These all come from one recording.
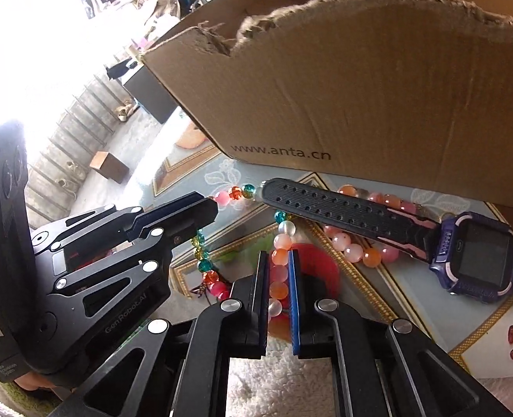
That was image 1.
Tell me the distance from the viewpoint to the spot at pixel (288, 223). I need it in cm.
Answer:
15.5 centimetres
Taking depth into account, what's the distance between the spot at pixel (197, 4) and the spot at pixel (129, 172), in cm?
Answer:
155.5 centimetres
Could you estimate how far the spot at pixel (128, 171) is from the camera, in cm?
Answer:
136.1 centimetres
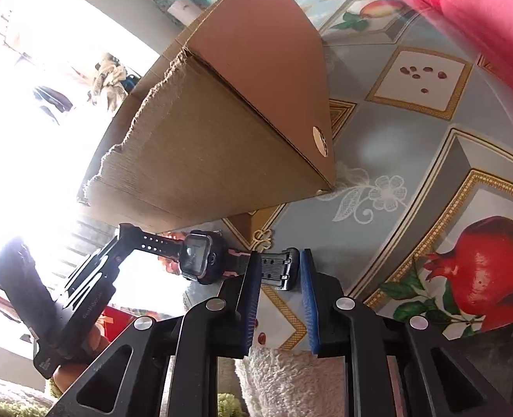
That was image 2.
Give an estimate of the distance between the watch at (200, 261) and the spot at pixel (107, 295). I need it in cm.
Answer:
7.8 centimetres
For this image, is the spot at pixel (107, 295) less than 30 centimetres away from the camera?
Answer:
yes
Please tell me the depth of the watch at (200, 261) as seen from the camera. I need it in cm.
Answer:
17.0 centimetres
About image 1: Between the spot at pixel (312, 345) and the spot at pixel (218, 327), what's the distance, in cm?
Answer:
2.9 centimetres
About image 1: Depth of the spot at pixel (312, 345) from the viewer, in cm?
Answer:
6.3 centimetres
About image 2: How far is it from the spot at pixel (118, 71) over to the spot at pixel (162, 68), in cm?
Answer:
197.7 centimetres
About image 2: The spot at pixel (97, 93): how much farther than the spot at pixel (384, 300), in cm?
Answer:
154.4 centimetres
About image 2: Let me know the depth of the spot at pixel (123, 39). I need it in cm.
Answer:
125.8 centimetres
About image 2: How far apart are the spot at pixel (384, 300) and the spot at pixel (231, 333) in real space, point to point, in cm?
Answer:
8.6 centimetres
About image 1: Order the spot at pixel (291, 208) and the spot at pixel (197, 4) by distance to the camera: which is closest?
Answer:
the spot at pixel (291, 208)
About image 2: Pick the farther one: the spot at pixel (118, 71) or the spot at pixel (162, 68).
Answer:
the spot at pixel (118, 71)
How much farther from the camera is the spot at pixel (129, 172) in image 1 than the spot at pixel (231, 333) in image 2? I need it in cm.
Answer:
127.9 centimetres
